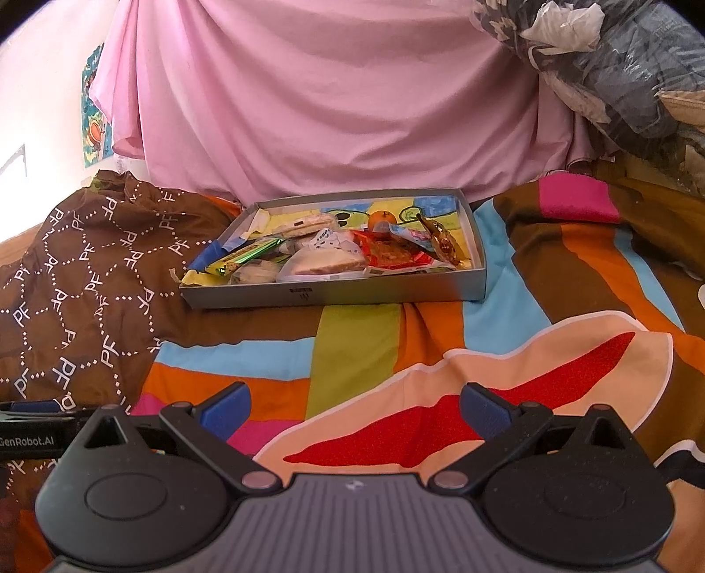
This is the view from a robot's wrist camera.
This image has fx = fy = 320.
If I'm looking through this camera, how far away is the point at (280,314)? The image puts the point at (280,314) at a depth of 34.3 cm.
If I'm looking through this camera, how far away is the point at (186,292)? The image puts the point at (186,292) at a depth of 36.1 cm.
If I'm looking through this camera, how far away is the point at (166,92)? The image puts the point at (166,92) at a depth of 47.8 cm.
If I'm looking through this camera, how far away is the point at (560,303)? The image puts the point at (560,303) at a depth of 24.1 cm.
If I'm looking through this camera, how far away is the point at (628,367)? The image puts the point at (628,367) at a depth of 15.6 cm.
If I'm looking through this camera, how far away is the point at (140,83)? The image puts the point at (140,83) at a depth of 46.5 cm.
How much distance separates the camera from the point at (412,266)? In this image, the depth of the point at (412,266) is roughly 31.5 cm.
